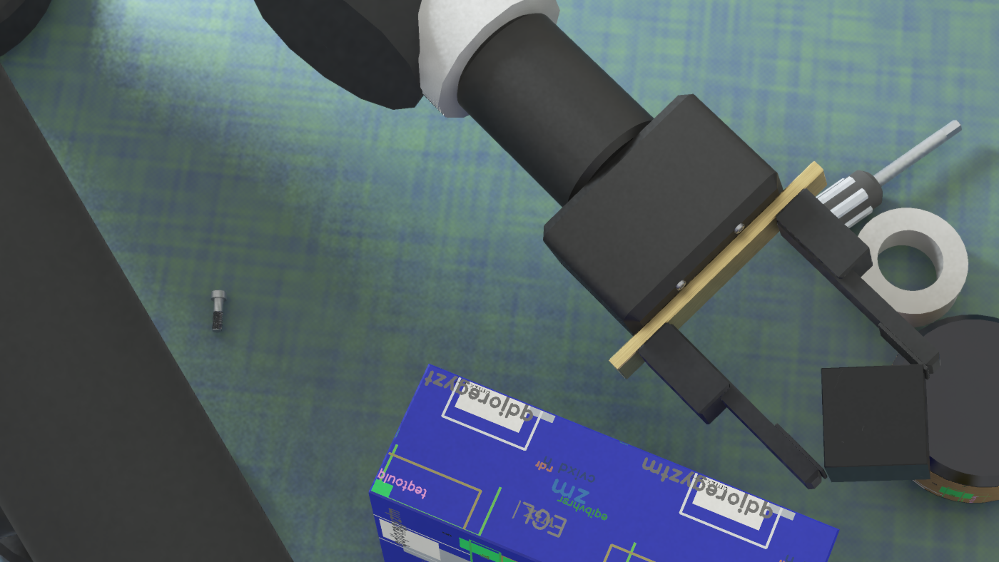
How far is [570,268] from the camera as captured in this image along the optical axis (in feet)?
2.985

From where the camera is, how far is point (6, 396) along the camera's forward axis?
23.97 inches

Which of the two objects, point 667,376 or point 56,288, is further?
point 667,376

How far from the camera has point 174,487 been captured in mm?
616

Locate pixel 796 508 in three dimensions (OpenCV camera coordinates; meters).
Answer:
(0.140, 0.108, 1.019)

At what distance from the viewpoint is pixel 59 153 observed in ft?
3.584

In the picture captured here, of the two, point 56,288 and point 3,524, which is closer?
point 56,288

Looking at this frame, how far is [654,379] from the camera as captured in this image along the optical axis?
41.11 inches

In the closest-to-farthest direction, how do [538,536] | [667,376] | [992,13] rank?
[538,536], [667,376], [992,13]

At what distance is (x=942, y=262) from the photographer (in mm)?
1048

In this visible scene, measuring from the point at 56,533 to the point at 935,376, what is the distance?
20.17 inches

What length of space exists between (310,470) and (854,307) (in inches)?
10.90

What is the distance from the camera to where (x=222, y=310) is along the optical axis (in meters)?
1.054

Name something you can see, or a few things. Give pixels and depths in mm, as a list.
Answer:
- bolt [217,309]: 1053 mm

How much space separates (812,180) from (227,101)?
33.8cm

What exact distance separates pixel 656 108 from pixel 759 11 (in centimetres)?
7.8

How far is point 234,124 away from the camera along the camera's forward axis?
1098mm

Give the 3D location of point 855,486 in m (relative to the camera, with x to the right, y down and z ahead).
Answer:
(0.169, 0.098, 1.023)
